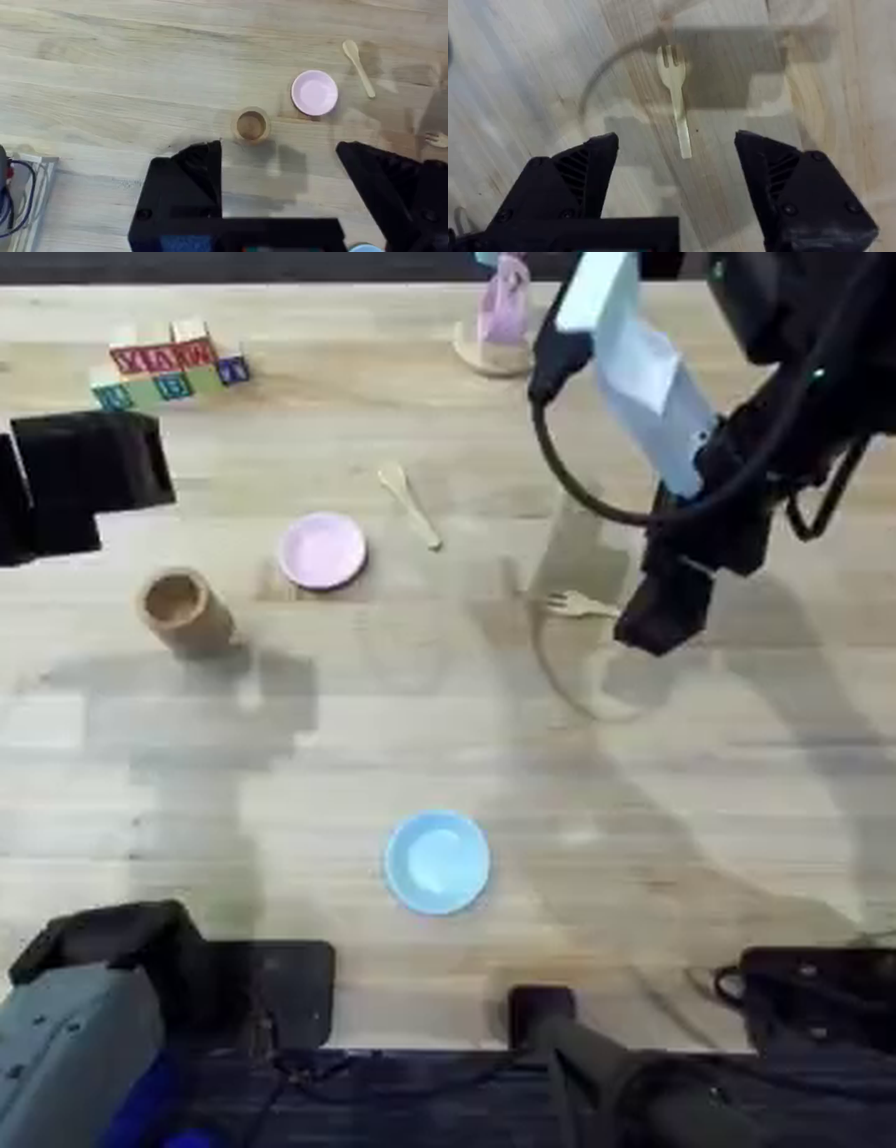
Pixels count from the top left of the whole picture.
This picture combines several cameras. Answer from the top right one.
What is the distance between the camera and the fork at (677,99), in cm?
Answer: 24.4
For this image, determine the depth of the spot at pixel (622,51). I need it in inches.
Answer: 9.3
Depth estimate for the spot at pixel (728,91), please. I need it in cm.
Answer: 24.2
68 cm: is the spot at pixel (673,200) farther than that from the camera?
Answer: No.
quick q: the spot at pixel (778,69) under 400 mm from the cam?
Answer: Yes.
